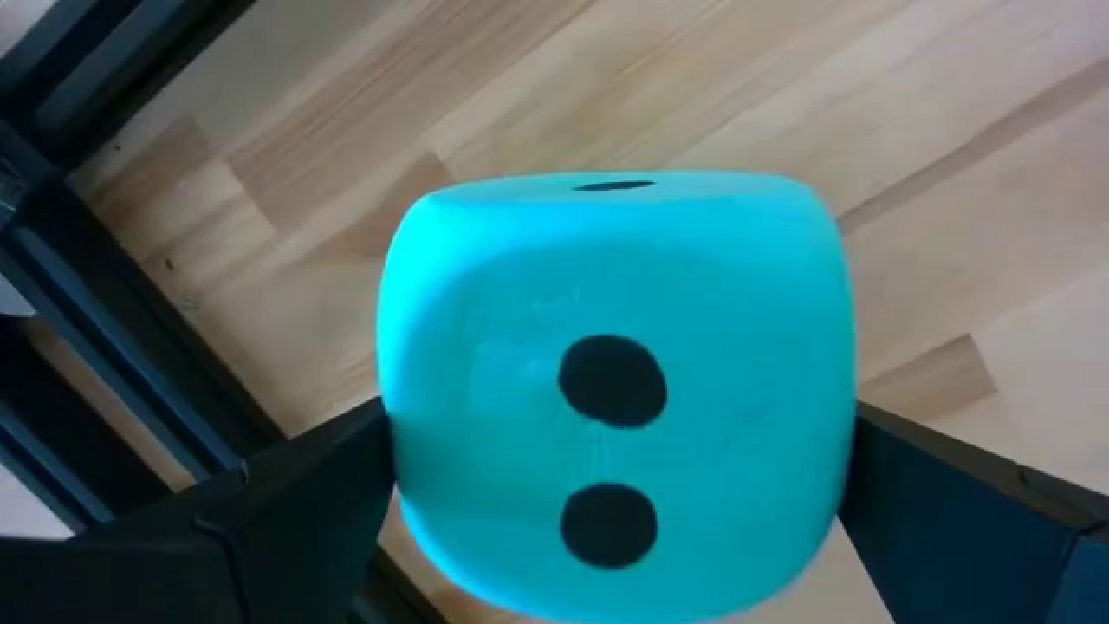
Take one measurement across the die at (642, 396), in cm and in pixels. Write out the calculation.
Actual span ≈ 7.3 cm
Edges: (384, 401), (854, 393)
Span in the image = √((854 - 384)² + (401 - 393)²) = 470 px
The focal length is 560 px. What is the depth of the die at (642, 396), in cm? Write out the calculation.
Distance = focal length · actual span / span in the image = 560 · 7.3 / 470 = 8.7 cm
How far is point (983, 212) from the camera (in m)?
0.145
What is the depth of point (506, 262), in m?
0.082
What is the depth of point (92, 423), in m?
0.191
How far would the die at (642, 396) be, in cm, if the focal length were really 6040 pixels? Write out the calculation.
Distance = focal length · actual span / span in the image = 6040 · 7.3 / 470 = 93.8 cm
